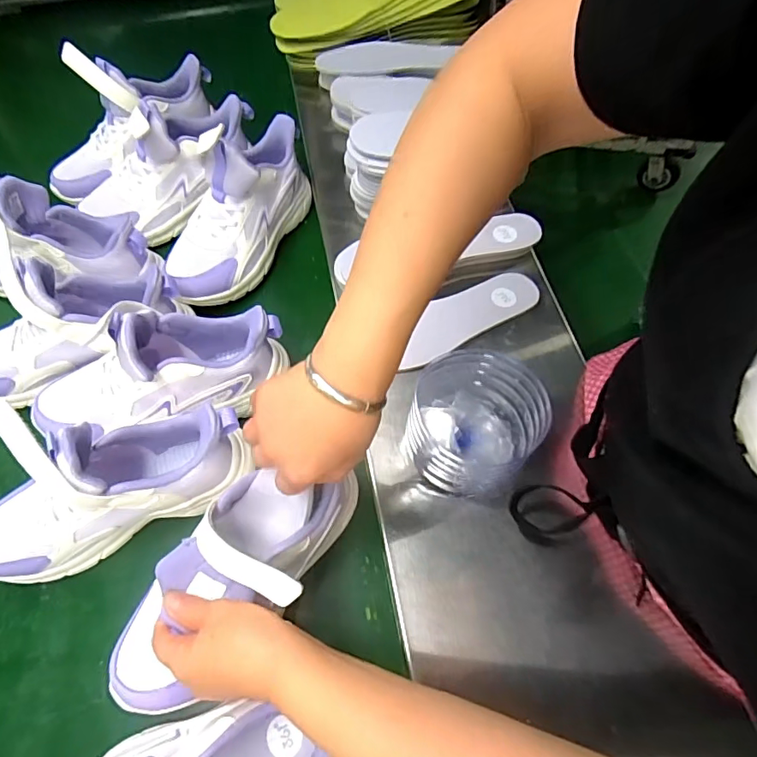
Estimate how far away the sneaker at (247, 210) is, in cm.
57.2
